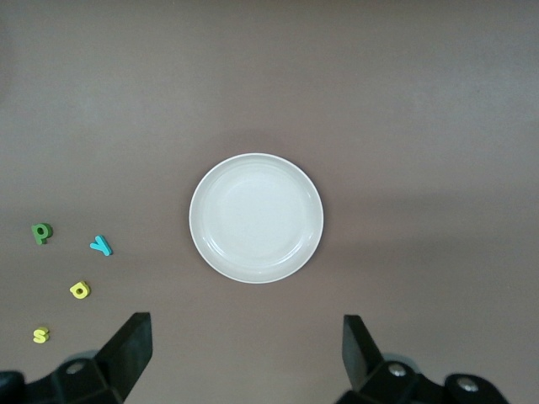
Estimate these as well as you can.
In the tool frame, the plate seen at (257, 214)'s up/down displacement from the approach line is 0.4 centimetres up.
